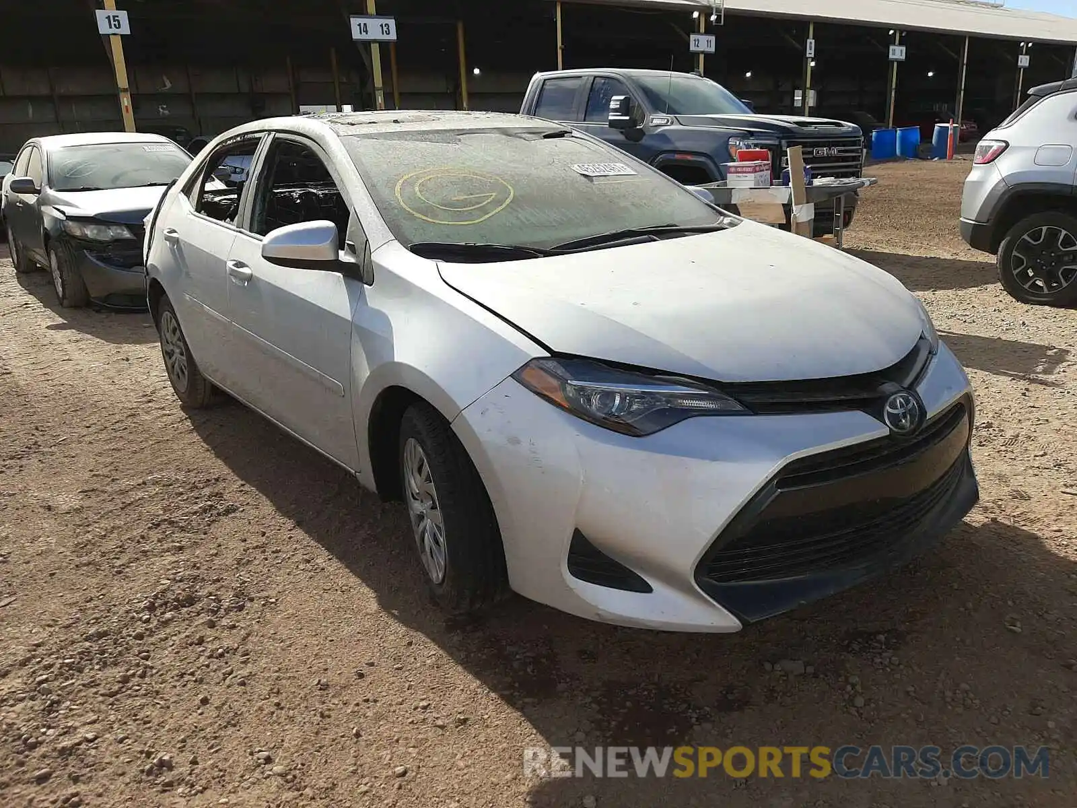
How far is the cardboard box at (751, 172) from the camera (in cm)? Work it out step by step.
Edges: (726, 175), (770, 174)
Real span ≈ 32.4 cm
Span in pixels = √((770 − 726)² + (175 − 174)²) = 44 px
Focal length ≈ 860 px
Distance from the camera = focal length × real span ÷ span in pixels = 860 × 32.4 ÷ 44 = 633.3 cm
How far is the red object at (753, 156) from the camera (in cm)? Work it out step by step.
Edges: (736, 156), (770, 155)
Real span ≈ 25.9 cm
Span in pixels = √((770 − 736)² + (156 − 155)²) = 34 px
Distance from the camera = focal length × real span ÷ span in pixels = 860 × 25.9 ÷ 34 = 655.1 cm
